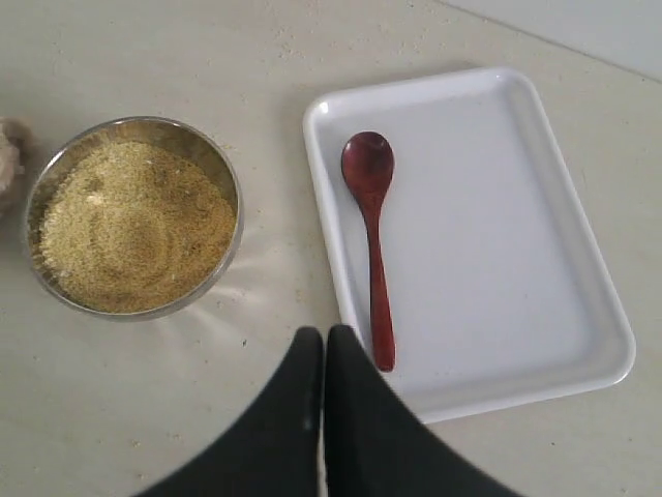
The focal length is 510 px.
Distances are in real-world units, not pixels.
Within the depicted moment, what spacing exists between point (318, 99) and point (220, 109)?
83mm

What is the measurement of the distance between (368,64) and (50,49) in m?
0.279

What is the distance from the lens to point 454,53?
17.56 inches

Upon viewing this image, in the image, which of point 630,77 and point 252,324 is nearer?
point 252,324

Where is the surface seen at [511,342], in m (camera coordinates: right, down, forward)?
(0.129, 0.081, 0.361)

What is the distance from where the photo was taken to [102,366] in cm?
35.8

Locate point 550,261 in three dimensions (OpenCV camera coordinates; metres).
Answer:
(0.165, 0.026, 0.381)

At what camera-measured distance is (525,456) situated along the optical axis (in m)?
0.337

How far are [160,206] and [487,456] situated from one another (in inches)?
10.84

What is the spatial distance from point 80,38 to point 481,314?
1.345ft

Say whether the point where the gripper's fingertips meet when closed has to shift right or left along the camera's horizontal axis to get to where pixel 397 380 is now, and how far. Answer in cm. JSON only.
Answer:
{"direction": "right", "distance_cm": 4.8}

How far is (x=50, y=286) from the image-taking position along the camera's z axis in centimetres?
31.3

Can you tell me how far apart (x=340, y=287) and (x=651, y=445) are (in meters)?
0.229

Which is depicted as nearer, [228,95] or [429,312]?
[429,312]

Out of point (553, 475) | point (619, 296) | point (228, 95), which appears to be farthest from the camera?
point (228, 95)

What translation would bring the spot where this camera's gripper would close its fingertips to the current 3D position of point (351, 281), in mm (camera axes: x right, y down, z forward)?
(17, 8, 252)

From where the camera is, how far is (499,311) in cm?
36.9

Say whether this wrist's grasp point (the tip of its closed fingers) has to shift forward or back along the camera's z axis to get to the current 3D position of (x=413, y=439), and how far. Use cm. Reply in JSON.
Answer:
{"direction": "back", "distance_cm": 4.7}

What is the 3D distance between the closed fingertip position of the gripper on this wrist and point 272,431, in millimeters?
47

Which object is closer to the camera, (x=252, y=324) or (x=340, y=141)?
(x=252, y=324)

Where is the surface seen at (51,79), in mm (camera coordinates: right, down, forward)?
(-237, -126, 440)

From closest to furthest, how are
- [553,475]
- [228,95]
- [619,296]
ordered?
[553,475], [619,296], [228,95]

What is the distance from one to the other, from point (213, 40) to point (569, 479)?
0.433m

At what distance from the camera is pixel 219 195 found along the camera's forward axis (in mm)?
350

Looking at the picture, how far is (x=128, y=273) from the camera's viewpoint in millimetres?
332

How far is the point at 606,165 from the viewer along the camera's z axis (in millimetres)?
408

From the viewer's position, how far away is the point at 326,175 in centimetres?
40.0
